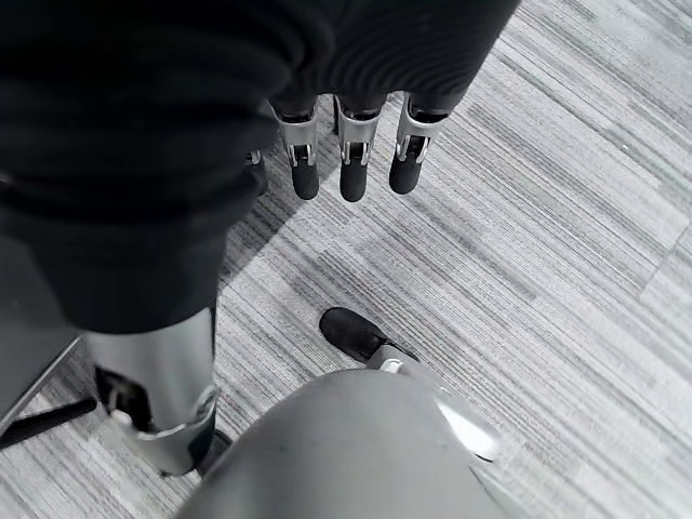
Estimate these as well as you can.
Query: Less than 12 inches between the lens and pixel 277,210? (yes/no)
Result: No
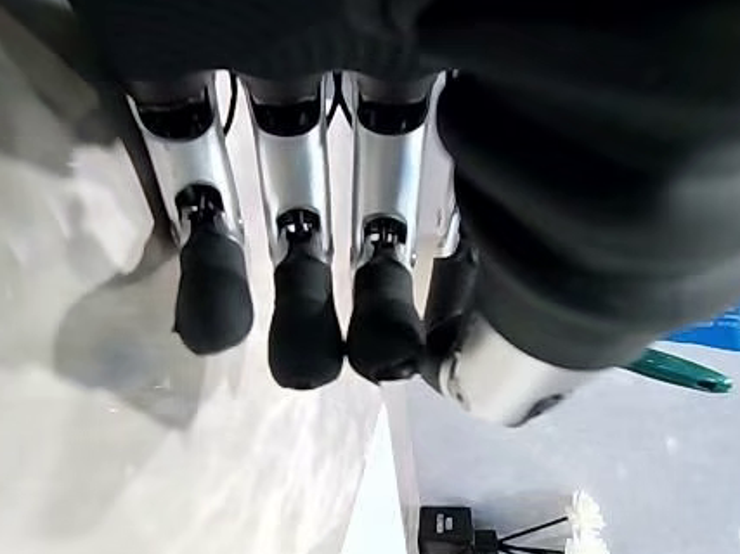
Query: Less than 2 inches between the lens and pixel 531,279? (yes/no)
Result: No
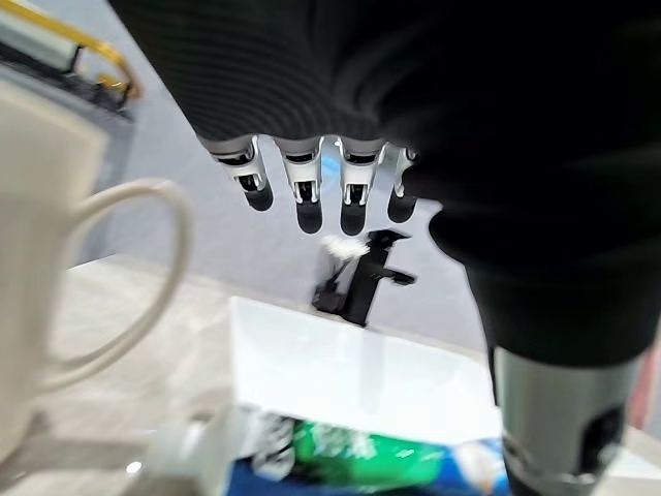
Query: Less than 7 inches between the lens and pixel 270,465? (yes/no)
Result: Yes
